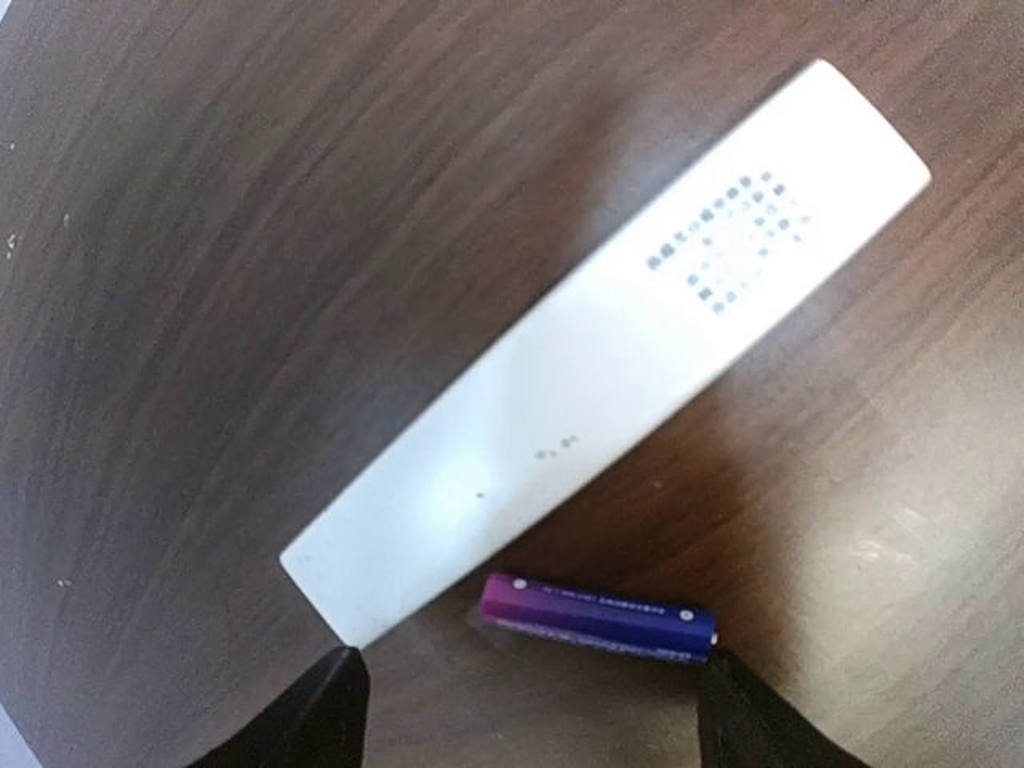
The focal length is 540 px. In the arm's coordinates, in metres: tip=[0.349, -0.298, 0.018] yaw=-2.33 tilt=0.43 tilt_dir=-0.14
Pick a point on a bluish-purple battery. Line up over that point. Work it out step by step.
Bluish-purple battery: at (637, 628)
Going straight down, the gripper lands at: (543, 655)
Offset right in the picture ≈ 0.019 m
Offset up in the picture ≈ 0.013 m
Picture right, in the arm's axes = (cos(yaw), sin(yaw)) = (cos(-2.33), sin(-2.33)) = (-0.688, -0.725)
Picture up, in the arm's axes = (-sin(yaw), cos(yaw)) = (0.725, -0.688)
Move = offset right * picture right + offset up * picture up = 0.019 * (-0.688, -0.725) + 0.013 * (0.725, -0.688) = (-0.004, -0.023) m
Target = tip + move = (0.349, -0.298) + (-0.004, -0.023) = (0.345, -0.321) m
Length of the move = sqrt((-0.004)^2 + (-0.023)^2) = 0.023 m
Lined up before moving (within 0.02 m)? 0.023 >= 0.02, so no
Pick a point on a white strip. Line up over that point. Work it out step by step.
White strip: at (812, 175)
Going straight down, the gripper lands at: (543, 655)
Offset right in the picture ≈ 0.048 m
Offset up in the picture ≈ 0.092 m
Picture right, in the arm's axes = (cos(yaw), sin(yaw)) = (cos(-2.33), sin(-2.33)) = (-0.688, -0.725)
Picture up, in the arm's axes = (-sin(yaw), cos(yaw)) = (0.725, -0.688)
Move = offset right * picture right + offset up * picture up = 0.048 * (-0.688, -0.725) + 0.092 * (0.725, -0.688) = (0.034, -0.098) m
Target = tip + move = (0.349, -0.298) + (0.034, -0.098) = (0.383, -0.396) m
Length of the move = sqrt(0.034^2 + (-0.098)^2) = 0.104 m
Lined up before moving (within 0.02 m)? 0.104 >= 0.02, so no
